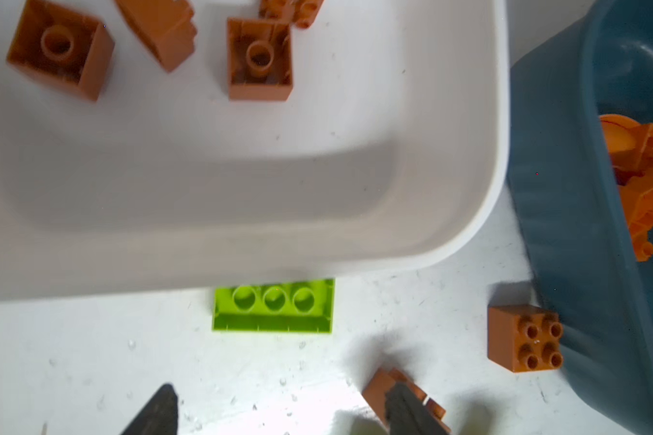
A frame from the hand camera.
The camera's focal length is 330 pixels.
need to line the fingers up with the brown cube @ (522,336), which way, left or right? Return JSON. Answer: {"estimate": "right"}
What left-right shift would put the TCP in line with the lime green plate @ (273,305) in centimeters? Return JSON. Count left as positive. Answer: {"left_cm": 0.2}
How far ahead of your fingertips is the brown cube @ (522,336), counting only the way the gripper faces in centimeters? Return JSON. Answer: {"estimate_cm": 7.4}
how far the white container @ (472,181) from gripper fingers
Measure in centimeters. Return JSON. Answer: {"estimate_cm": 11.6}
